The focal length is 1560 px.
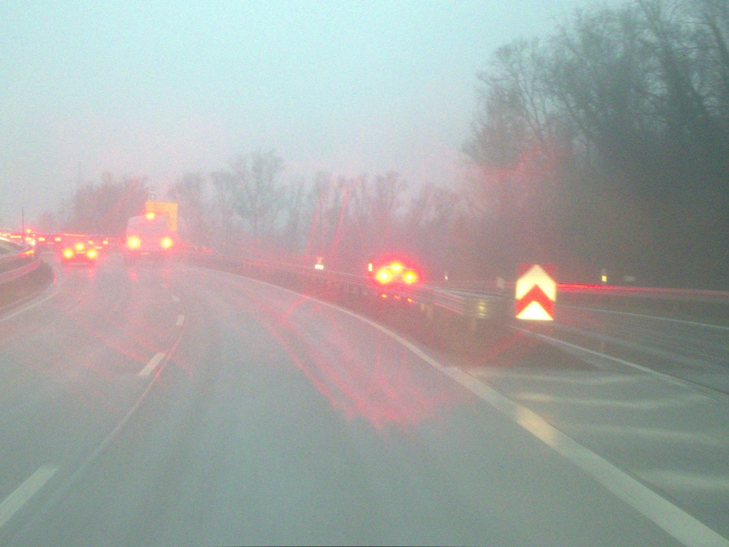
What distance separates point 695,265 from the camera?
68.7 feet

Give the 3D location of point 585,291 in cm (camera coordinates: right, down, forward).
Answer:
(298, 25, 2109)

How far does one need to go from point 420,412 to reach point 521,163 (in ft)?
11.8

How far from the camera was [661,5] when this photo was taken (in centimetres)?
2085

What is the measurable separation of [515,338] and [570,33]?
163 inches

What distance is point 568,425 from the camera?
69.2ft

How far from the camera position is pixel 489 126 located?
69.3 feet

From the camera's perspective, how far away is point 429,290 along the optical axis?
2130cm

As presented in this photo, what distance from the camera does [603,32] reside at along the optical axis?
20.8m

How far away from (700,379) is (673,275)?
1408mm

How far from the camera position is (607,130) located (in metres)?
21.0

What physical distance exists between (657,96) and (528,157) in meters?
1.87

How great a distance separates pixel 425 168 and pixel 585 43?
8.83ft

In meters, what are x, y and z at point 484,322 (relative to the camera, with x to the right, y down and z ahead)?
(1.63, 0.66, 21.20)

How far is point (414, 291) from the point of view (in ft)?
69.2

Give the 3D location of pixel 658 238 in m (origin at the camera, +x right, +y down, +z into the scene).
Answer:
(3.93, -0.47, 20.95)

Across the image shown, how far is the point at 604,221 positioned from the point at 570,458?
3186 millimetres

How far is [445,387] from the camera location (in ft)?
69.2
